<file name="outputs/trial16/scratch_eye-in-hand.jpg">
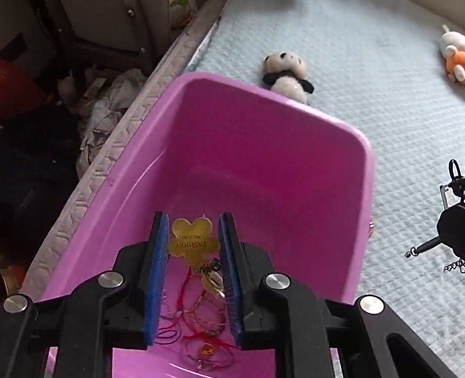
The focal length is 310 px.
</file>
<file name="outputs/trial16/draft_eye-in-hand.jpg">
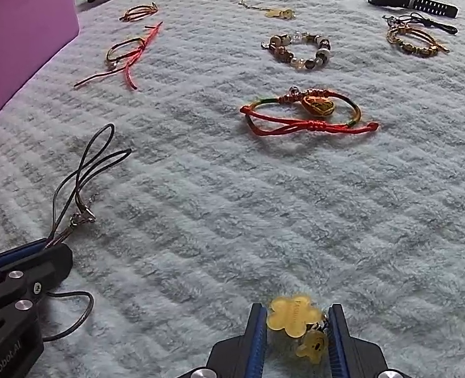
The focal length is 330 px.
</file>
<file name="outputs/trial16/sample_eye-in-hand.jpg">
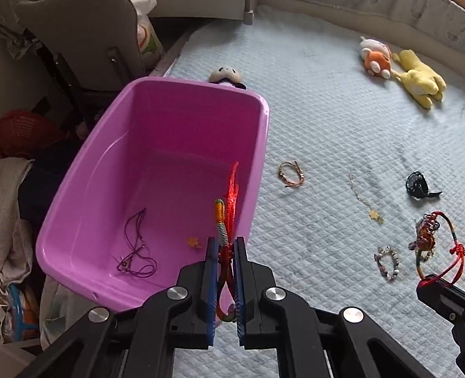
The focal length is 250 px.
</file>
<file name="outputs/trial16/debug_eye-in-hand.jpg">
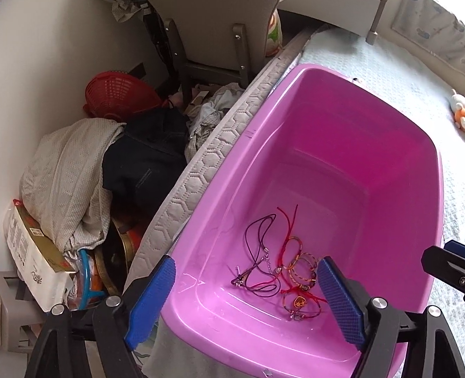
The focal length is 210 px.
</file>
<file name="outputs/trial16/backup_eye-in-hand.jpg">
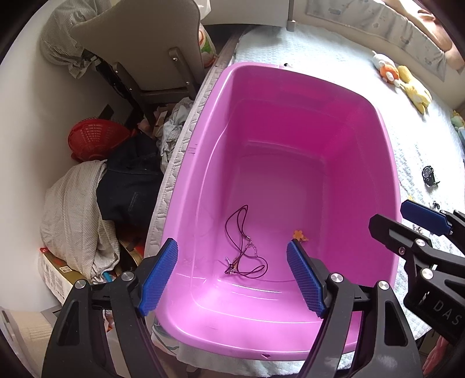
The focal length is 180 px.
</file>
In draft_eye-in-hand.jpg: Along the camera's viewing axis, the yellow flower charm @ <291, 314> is 0.112 meters out.
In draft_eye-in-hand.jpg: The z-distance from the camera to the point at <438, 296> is 0.114 meters.
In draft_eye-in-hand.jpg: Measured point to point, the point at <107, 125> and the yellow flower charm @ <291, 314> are 0.191 meters apart.
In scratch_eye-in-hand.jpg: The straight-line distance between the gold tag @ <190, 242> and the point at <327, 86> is 0.586 meters.
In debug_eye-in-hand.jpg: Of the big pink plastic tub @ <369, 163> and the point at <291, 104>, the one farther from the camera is the big pink plastic tub @ <369, 163>.
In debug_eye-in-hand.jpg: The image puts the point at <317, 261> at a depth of 0.324 meters.
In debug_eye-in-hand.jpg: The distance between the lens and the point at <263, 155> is 0.266 meters.
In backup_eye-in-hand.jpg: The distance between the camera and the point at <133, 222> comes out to 0.496 meters.
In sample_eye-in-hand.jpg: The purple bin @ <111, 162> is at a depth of 0.387 meters.
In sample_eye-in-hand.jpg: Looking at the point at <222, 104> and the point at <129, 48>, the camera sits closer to the point at <222, 104>.
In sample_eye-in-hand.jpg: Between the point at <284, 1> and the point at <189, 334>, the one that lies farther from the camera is the point at <284, 1>.
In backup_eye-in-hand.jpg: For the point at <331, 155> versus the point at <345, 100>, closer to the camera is the point at <345, 100>.
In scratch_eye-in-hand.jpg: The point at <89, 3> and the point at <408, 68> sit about 0.841 meters from each other.
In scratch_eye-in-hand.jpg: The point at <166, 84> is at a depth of 0.589 meters.
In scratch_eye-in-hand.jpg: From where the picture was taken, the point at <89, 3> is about 0.594 meters away.
